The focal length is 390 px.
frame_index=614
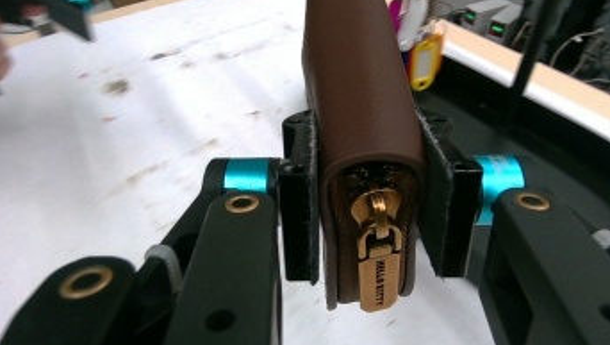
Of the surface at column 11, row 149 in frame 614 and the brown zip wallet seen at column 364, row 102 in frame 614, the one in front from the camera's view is the brown zip wallet seen at column 364, row 102 in frame 614.
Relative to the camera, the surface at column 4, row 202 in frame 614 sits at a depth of 0.307 m.
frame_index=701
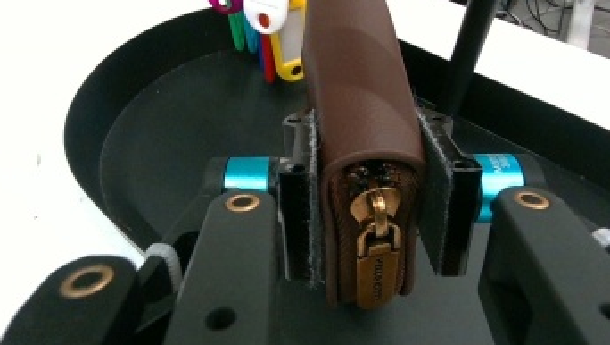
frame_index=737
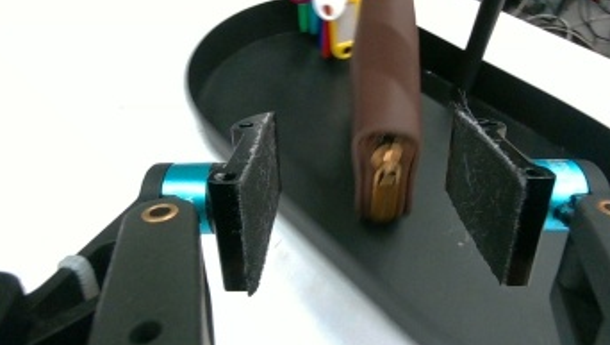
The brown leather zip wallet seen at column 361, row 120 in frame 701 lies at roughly 0.096 m from the camera.
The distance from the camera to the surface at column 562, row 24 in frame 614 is 1.296 m.
